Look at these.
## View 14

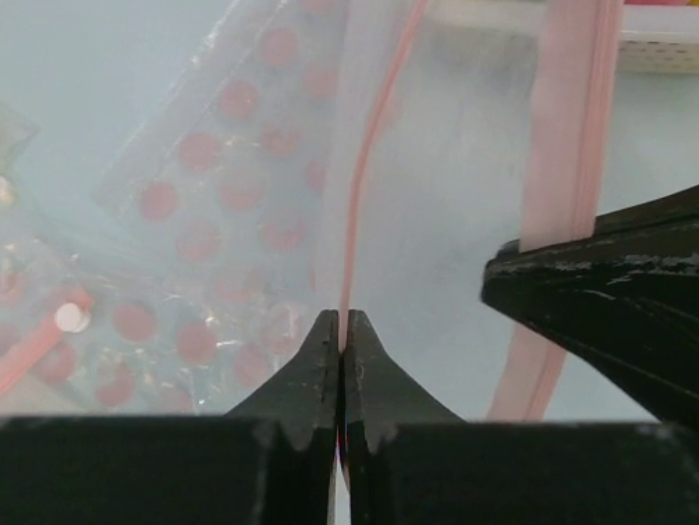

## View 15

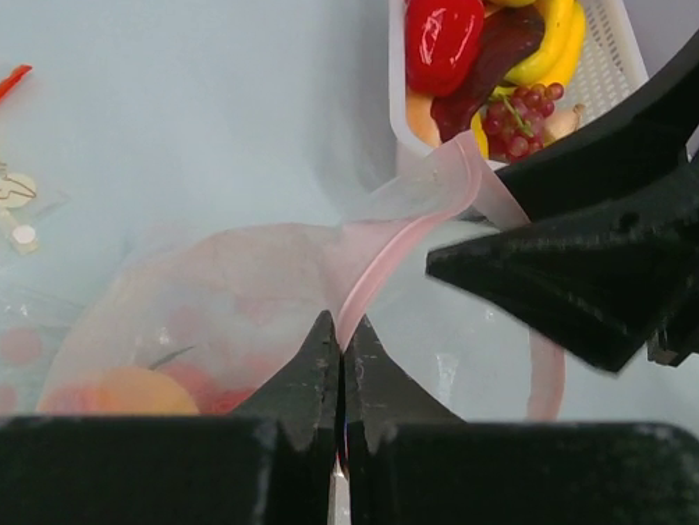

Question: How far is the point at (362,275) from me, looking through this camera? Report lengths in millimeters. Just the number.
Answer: 135

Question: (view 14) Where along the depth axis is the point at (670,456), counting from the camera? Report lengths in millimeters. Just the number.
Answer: 35

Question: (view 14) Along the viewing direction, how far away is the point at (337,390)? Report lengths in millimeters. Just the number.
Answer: 96

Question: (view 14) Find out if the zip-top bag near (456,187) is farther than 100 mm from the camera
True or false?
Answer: true

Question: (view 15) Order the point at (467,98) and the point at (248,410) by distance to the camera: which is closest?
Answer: point at (248,410)

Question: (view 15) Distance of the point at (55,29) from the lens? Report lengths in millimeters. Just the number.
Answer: 496

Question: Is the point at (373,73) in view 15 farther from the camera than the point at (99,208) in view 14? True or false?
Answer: true

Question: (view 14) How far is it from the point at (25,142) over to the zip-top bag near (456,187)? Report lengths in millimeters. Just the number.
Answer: 277

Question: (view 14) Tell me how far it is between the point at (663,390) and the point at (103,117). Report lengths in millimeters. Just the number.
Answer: 349

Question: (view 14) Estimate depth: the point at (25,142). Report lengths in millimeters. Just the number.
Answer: 353

